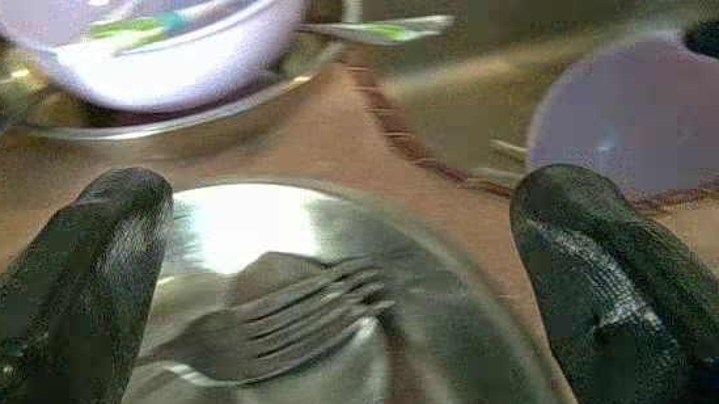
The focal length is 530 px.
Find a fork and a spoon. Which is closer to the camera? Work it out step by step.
Fork: at (252, 341), depth ≈ 15.6 cm
Spoon: at (18, 88), depth ≈ 23.7 cm
Compare the depths: 15.6 < 23.7
Closer: fork
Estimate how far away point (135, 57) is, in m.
0.19
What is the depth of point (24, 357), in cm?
5.5
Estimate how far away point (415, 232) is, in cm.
14.9
